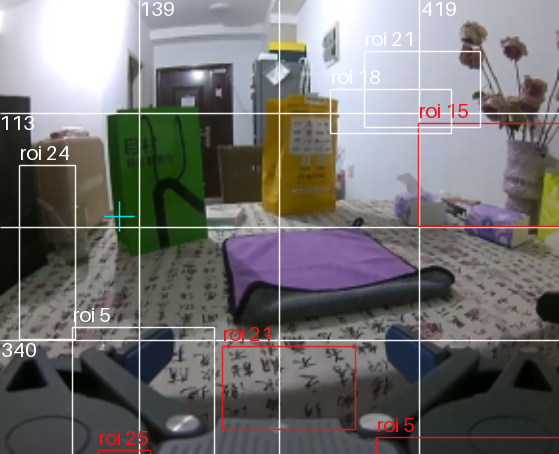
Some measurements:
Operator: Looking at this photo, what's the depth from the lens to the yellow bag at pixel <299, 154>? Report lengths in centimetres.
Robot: roughly 80.6 cm
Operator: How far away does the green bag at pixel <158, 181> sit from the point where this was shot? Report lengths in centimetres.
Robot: roughly 58.2 cm
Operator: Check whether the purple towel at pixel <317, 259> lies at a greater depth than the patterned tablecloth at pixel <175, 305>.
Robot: yes
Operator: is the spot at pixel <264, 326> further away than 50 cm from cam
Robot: no
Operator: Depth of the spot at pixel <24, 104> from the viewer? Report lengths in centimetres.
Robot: roughly 43.2 cm
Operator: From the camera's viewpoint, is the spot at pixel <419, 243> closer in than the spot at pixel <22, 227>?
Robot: no
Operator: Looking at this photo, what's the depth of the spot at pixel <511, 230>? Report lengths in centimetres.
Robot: roughly 57.5 cm
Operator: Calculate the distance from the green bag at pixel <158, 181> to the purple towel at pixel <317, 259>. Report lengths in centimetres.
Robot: roughly 32.1 cm
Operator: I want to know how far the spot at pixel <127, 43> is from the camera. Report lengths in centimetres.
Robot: roughly 308.8 cm
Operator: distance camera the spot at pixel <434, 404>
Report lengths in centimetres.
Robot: roughly 6.3 cm
